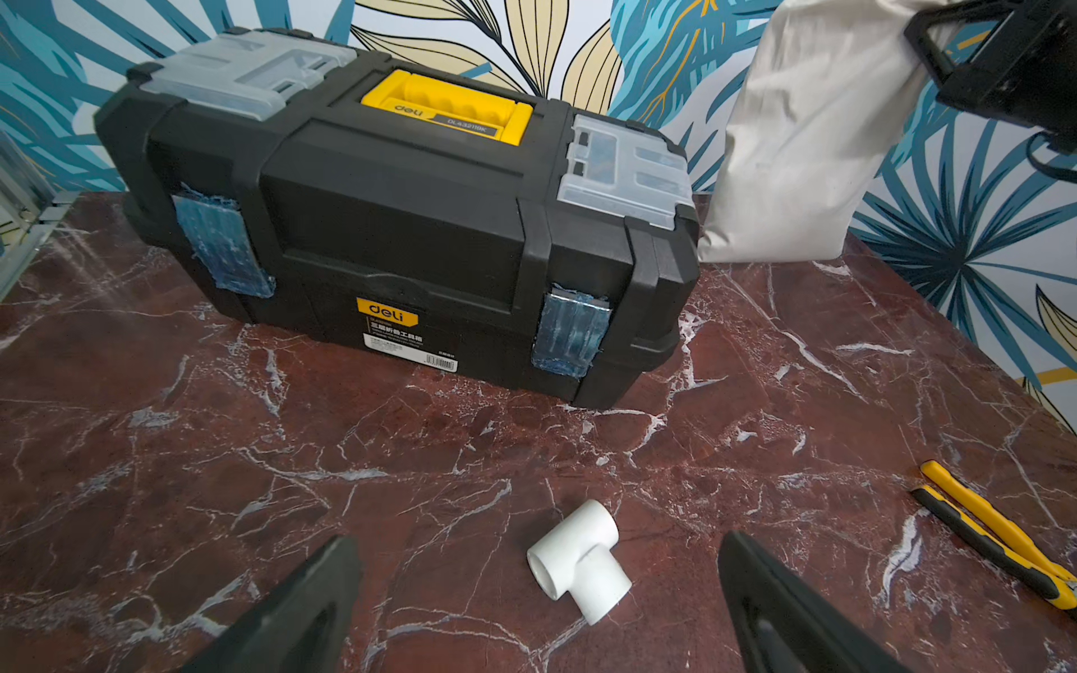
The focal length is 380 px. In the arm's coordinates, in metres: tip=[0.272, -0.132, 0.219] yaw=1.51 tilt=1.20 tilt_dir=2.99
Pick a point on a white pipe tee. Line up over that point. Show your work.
White pipe tee: at (574, 564)
Spot straight below the gripper: (472, 634)
Gap right in the image ≈ 0.062 m
Gap up in the image ≈ 0.033 m
Image right, in the arm's axes = (cos(yaw), sin(yaw)) = (cos(1.51), sin(1.51)) = (0.061, 0.998)
Image up, in the arm's axes = (-sin(yaw), cos(yaw)) = (-0.998, 0.061)
Move = gap right × image right + gap up × image up = 0.062 × (0.061, 0.998) + 0.033 × (-0.998, 0.061) = (-0.029, 0.064) m
New position = tip + move = (0.272, -0.132) + (-0.029, 0.064) = (0.243, -0.068) m
Distance to move = √((-0.029)² + 0.064²) = 0.070 m
Lined up to begin with (within 0.02 m)? 0.070 ≥ 0.02, so no
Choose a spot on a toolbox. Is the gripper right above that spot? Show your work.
Toolbox: at (398, 208)
Spot straight below the gripper: (472, 634)
Gap right in the image ≈ -0.078 m
Gap up in the image ≈ 0.184 m
Image right, in the arm's axes = (cos(yaw), sin(yaw)) = (cos(1.51), sin(1.51)) = (0.061, 0.998)
Image up, in the arm's axes = (-sin(yaw), cos(yaw)) = (-0.998, 0.061)
Move = gap right × image right + gap up × image up = -0.078 × (0.061, 0.998) + 0.184 × (-0.998, 0.061) = (-0.188, -0.067) m
New position = tip + move = (0.272, -0.132) + (-0.188, -0.067) = (0.084, -0.199) m
Distance to move = √((-0.188)² + (-0.067)²) = 0.200 m
Lined up (within 0.02 m)? 0.200 ≥ 0.02, so no
